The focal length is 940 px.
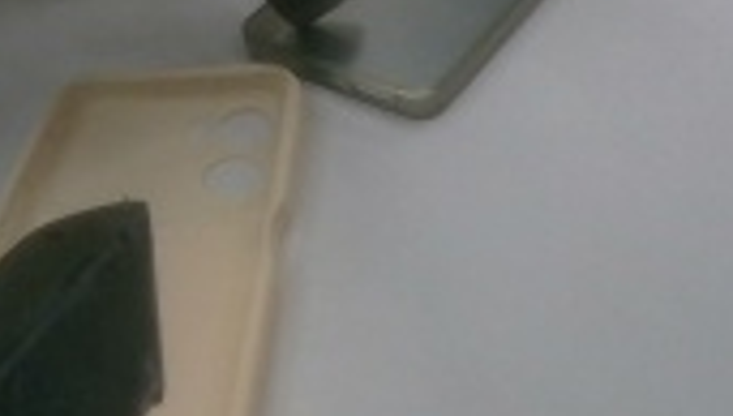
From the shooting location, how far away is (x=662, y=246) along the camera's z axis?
0.246 m

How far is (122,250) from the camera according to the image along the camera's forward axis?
0.288 ft

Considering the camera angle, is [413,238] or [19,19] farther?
[19,19]

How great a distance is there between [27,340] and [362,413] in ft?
0.519

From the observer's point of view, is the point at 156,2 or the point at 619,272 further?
the point at 156,2

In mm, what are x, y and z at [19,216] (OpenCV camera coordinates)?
(-101, 2, 280)

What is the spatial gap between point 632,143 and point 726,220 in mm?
38

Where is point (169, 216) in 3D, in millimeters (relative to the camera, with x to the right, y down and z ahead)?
(-56, 2, 273)

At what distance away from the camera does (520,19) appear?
31.8cm

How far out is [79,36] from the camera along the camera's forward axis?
1.111ft

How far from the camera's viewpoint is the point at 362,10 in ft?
1.081

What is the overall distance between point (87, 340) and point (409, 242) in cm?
18.0

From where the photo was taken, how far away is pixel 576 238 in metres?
0.251

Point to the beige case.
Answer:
(165, 319)

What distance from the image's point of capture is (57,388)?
7.6 cm

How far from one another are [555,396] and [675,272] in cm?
5.0

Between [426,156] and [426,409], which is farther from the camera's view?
[426,156]

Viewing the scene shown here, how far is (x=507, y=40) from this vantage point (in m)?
0.312
